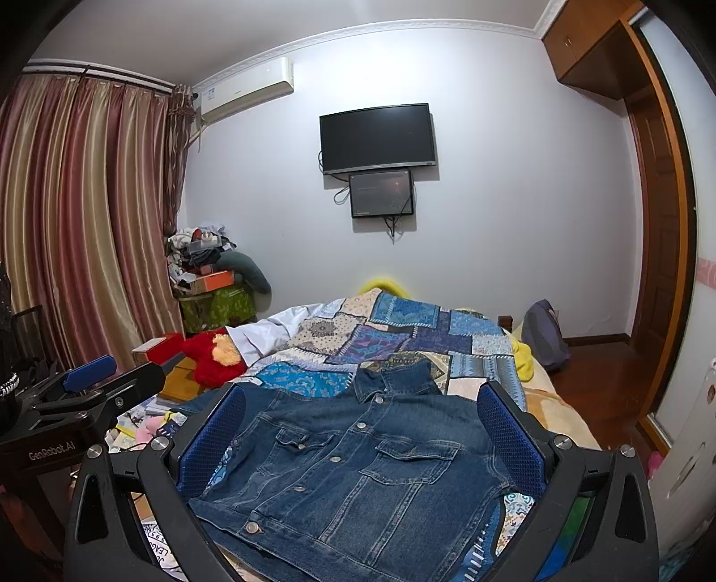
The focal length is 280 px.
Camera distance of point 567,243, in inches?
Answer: 59.3 inches
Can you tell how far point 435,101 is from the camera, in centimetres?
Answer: 144.7 centimetres
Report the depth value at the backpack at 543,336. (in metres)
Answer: 1.473 metres
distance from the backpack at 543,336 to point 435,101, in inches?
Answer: 67.2 inches
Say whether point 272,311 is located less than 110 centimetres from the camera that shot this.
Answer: Nope
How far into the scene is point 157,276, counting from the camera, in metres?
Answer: 1.618 metres
